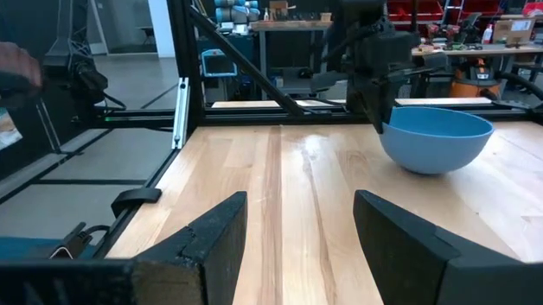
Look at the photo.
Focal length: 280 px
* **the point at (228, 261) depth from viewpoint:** 7.8 centimeters
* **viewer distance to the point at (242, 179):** 41.5 centimeters
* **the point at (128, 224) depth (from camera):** 33.1 centimeters
